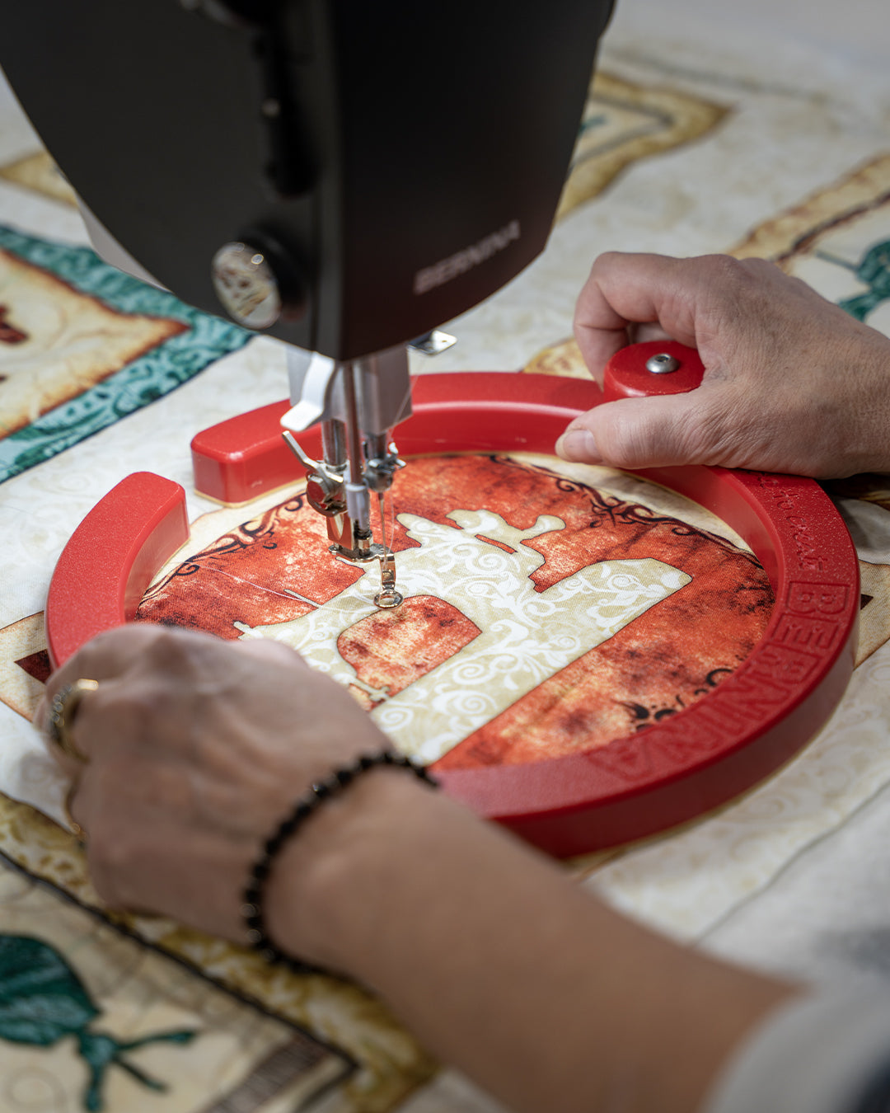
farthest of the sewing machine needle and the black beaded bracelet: sewing machine needle
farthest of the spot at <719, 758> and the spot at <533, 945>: spot at <719, 758>
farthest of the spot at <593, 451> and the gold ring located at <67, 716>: spot at <593, 451>
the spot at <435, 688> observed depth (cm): 51.3
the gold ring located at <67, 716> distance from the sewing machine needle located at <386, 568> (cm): 11.6
